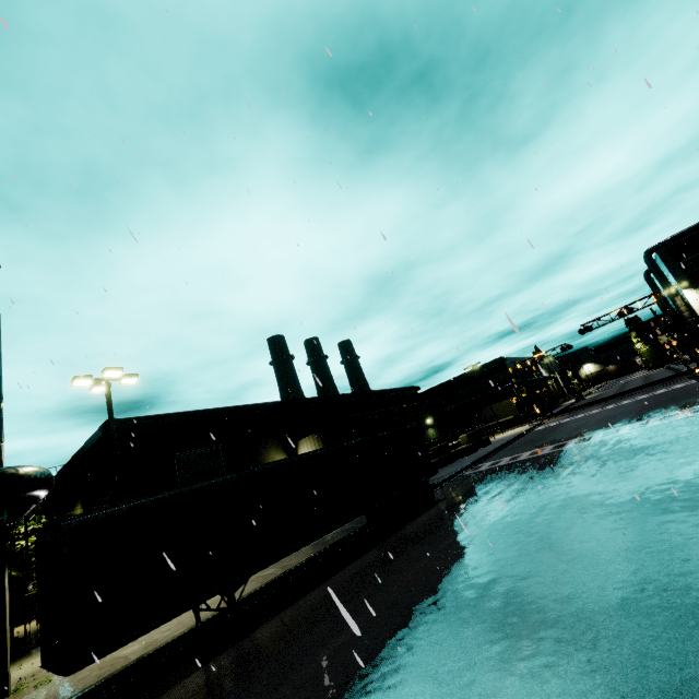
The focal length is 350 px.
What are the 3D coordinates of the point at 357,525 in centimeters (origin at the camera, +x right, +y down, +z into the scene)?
(41, 875, 1734)

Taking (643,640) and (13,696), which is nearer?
(643,640)

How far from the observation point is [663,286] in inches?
1786

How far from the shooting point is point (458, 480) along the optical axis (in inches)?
889

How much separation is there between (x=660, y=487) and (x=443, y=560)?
5.97 metres

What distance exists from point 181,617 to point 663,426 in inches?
862

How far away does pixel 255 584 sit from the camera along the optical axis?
1283 centimetres

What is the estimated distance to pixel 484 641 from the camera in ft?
17.8

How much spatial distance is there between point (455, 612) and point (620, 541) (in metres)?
3.67

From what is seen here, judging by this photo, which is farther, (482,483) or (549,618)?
(482,483)

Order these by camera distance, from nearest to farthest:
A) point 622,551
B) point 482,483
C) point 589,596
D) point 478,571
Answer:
point 589,596 → point 622,551 → point 478,571 → point 482,483

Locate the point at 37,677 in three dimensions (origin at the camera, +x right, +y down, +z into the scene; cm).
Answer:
(-947, 996, 1061)

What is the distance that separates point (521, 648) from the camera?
16.3 ft

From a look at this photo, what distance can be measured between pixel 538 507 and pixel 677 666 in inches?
307

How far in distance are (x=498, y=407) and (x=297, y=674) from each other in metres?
52.3

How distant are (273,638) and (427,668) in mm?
4721

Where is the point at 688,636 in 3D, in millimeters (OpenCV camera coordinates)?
(4052, 3425, 4176)

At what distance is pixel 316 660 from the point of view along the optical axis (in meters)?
6.62

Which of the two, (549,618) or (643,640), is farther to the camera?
(549,618)

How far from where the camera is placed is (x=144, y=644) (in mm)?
10328

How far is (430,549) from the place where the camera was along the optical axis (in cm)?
1066

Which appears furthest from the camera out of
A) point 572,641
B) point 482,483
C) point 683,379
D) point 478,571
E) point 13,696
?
point 683,379

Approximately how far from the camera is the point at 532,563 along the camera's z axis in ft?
24.5
